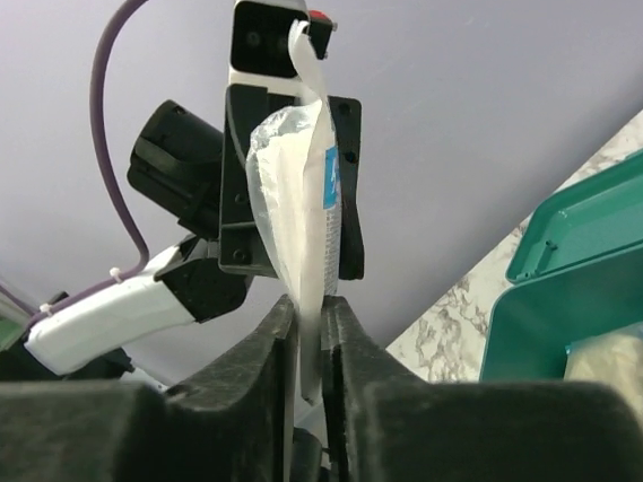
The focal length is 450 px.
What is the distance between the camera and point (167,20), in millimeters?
around 574 mm
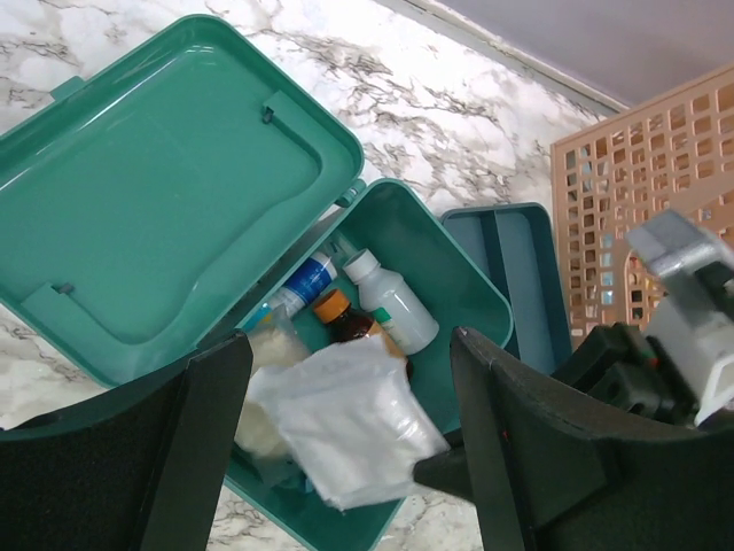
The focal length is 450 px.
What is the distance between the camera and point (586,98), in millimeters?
around 605 mm
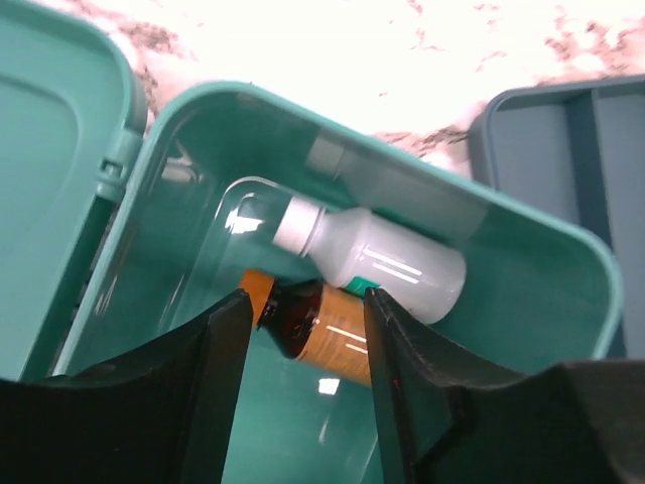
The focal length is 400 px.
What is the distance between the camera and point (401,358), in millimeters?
around 85 mm
